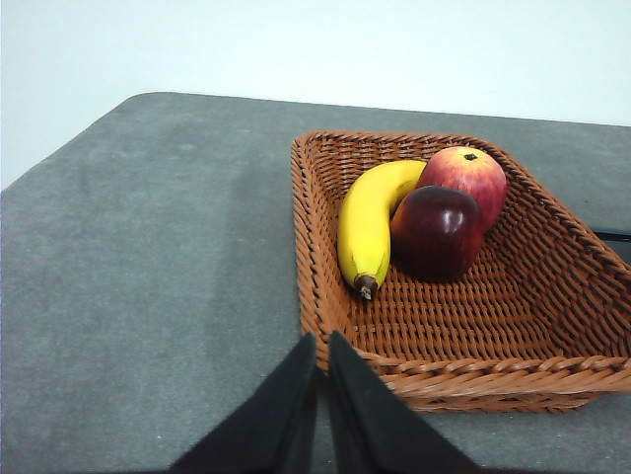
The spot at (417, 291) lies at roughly 0.32 m from the camera.
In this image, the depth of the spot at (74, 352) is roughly 0.27 m.
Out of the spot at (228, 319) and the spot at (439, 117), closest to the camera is the spot at (228, 319).
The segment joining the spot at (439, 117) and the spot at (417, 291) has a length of 0.46 m.
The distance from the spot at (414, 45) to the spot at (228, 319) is 0.54 m.
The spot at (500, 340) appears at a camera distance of 0.29 m.
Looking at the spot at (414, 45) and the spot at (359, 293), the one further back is the spot at (414, 45).
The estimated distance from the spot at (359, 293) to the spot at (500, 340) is 0.09 m.
